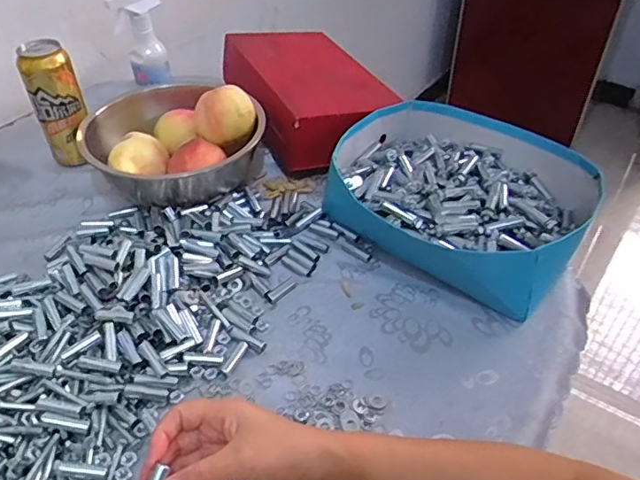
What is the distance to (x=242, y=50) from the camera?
0.845 metres

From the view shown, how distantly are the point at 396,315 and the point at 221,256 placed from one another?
21.0 cm

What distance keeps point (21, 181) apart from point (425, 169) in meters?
0.563

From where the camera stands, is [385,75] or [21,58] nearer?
[21,58]

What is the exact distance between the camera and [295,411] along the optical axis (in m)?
0.499

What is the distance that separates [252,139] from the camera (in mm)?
716

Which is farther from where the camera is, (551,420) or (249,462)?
(551,420)

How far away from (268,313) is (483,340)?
231mm

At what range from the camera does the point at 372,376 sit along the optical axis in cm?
52.8

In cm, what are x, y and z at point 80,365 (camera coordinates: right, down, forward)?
(-22.1, 11.6, 49.3)

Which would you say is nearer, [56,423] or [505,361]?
[56,423]

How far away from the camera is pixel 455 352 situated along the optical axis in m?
0.550

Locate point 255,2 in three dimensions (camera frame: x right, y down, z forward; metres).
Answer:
(-0.156, -0.576, 1.298)

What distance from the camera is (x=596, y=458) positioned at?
1444 mm

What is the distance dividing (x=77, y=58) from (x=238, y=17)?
17.86 inches

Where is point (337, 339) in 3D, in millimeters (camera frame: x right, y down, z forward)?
(19, 105, 564)

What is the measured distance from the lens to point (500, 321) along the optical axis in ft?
1.912

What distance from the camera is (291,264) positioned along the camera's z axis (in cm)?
63.5

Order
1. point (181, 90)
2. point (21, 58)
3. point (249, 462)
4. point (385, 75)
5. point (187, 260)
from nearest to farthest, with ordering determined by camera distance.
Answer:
point (249, 462) → point (187, 260) → point (21, 58) → point (181, 90) → point (385, 75)

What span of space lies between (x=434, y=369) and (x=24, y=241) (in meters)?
0.518

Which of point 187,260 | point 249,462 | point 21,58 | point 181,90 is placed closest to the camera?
point 249,462

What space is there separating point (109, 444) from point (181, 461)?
0.117 metres

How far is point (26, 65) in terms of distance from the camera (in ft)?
2.259
